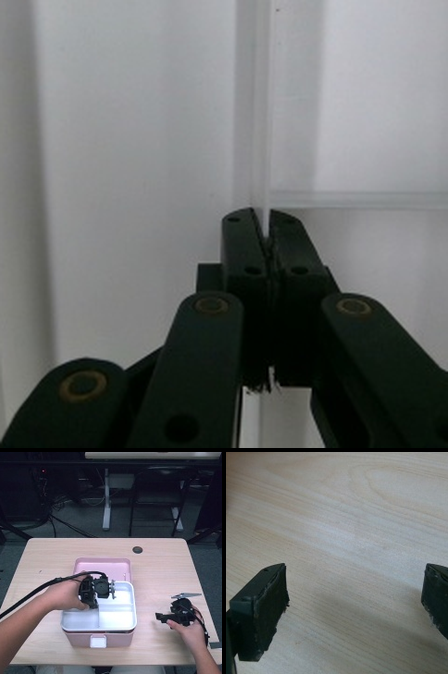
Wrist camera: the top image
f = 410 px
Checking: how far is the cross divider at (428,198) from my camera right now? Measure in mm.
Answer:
163 mm
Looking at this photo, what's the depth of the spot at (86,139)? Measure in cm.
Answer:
18.1 cm
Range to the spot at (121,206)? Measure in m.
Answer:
0.185 m
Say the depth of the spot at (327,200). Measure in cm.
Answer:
16.1 cm
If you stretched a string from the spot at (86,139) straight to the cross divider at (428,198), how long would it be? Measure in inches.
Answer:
5.8 in
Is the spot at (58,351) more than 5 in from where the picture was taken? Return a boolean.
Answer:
True
